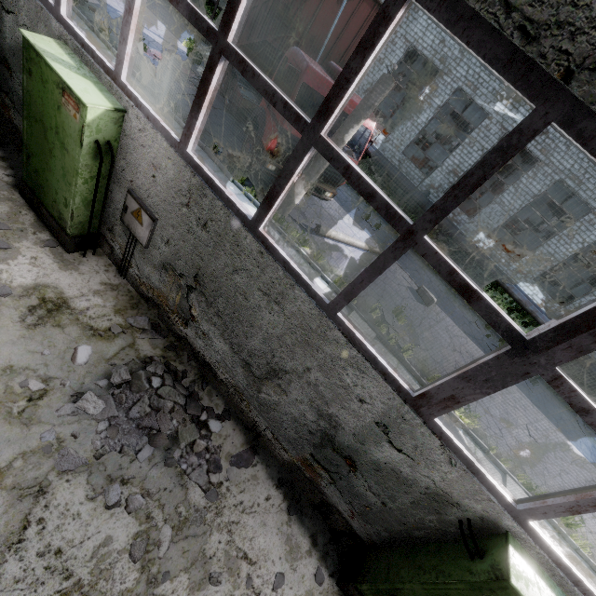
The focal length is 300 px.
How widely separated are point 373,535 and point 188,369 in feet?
11.9

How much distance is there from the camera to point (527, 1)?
5.86ft

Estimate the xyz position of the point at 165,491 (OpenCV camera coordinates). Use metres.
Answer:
(-1.65, 2.41, 3.71)

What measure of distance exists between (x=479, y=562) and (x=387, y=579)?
4.04 ft

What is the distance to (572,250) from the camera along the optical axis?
2006 centimetres

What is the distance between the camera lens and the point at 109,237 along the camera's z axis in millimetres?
4973

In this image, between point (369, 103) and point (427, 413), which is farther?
point (369, 103)

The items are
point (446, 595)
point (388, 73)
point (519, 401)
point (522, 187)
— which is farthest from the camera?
point (522, 187)

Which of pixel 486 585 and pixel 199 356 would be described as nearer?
pixel 486 585

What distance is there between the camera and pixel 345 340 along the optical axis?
10.8 ft

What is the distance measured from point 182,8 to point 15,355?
4352 millimetres

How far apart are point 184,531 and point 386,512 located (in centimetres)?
252

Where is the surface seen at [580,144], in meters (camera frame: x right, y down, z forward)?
(1.81, -0.98, 1.91)

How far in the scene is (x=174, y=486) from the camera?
379 centimetres

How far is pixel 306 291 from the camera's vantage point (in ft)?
11.1

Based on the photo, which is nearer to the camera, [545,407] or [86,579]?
[86,579]

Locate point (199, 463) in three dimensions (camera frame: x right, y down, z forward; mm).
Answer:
(-1351, 2273, 4098)

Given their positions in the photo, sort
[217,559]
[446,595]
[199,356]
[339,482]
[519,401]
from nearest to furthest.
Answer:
[446,595] → [217,559] → [339,482] → [199,356] → [519,401]

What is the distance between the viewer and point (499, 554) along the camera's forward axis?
9.64ft

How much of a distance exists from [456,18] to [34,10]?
541 cm

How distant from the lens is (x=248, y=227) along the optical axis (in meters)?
3.48

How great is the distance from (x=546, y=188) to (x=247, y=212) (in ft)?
79.6

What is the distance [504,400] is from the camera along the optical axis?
10984 millimetres
